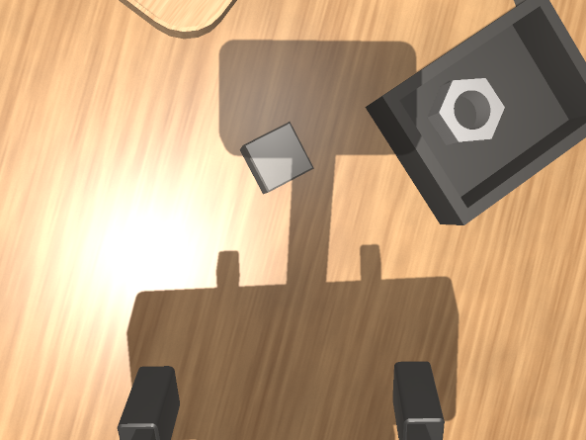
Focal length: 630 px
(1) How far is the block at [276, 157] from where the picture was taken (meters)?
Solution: 0.363 m
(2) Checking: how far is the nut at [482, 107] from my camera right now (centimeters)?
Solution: 40.0 cm
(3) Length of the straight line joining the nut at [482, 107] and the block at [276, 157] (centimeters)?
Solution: 14.2 cm
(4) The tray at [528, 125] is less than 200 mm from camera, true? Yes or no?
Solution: no
